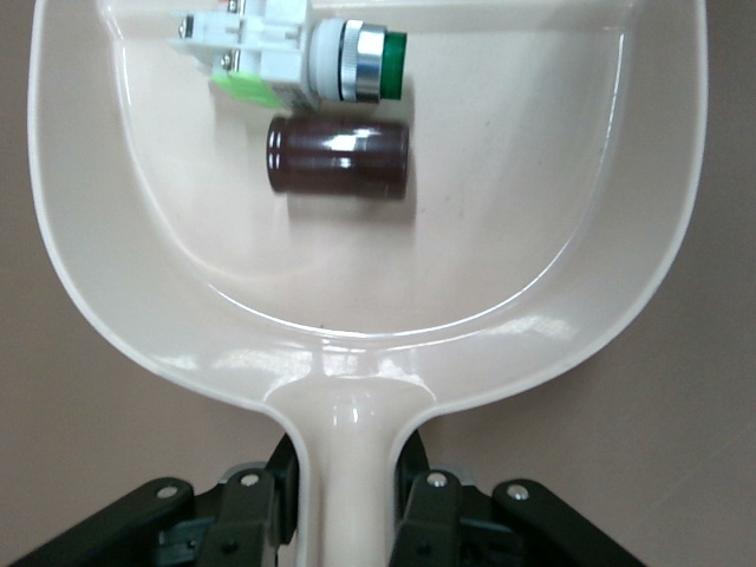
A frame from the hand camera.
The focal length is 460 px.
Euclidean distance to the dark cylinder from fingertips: 0.122 metres.
